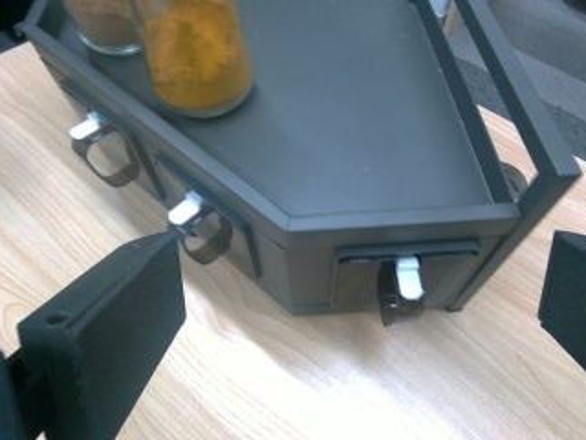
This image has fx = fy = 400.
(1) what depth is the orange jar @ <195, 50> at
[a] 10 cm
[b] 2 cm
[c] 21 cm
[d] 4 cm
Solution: [c] 21 cm
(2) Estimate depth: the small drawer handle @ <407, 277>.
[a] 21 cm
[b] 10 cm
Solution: [a] 21 cm
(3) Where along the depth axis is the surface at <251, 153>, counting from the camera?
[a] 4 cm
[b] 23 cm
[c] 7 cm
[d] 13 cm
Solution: [b] 23 cm
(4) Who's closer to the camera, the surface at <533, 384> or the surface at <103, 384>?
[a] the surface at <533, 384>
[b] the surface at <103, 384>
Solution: [b] the surface at <103, 384>
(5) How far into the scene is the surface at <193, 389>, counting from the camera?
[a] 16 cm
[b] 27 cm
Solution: [b] 27 cm
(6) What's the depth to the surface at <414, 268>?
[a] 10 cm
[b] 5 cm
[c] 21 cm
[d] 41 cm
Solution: [c] 21 cm
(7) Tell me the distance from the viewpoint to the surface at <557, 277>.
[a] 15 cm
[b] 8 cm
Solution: [b] 8 cm
